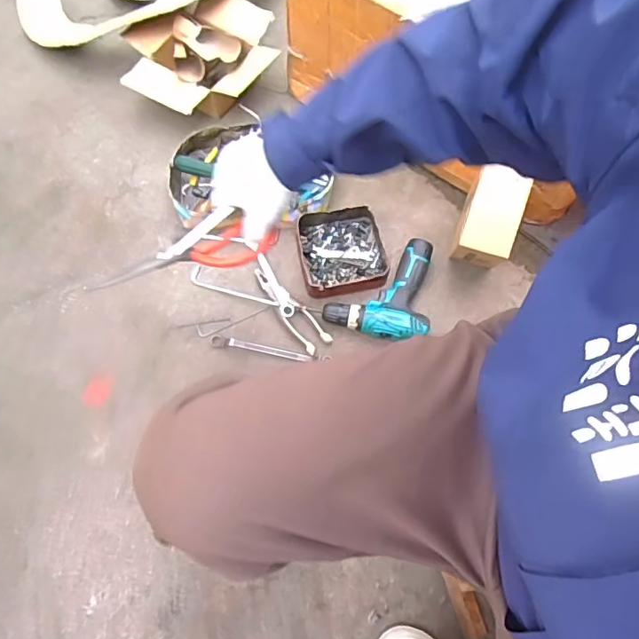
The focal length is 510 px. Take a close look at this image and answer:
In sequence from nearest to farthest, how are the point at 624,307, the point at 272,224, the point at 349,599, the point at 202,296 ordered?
the point at 624,307, the point at 272,224, the point at 349,599, the point at 202,296

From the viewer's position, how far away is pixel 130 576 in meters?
0.763

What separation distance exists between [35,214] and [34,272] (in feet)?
0.427

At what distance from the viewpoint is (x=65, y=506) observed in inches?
31.62

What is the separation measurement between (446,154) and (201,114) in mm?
781

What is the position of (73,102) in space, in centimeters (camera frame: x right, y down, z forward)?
(-55.7, -48.9, 114.3)

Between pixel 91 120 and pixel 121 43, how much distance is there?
18.8 centimetres

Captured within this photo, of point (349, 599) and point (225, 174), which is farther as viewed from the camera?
point (349, 599)

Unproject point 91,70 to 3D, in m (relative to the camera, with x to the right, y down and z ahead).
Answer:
(-0.520, -0.567, 1.156)

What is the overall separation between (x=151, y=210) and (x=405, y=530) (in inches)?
32.79

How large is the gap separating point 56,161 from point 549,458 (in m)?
1.144

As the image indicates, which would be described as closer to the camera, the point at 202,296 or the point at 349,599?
the point at 349,599

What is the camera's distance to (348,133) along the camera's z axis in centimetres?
43.3

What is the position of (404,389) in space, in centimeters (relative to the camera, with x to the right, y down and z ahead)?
(6.5, 5.4, 38.8)

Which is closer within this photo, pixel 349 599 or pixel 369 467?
pixel 369 467

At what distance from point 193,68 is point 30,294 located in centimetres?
55.9

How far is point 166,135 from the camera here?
1058 millimetres

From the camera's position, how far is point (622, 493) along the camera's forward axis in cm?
20.5

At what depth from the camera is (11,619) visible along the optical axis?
747 millimetres

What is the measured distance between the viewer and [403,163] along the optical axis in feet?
1.641

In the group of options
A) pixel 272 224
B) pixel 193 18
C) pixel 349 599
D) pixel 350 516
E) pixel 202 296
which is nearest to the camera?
pixel 350 516

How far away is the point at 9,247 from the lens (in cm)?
98.0

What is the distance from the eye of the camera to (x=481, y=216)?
803 mm
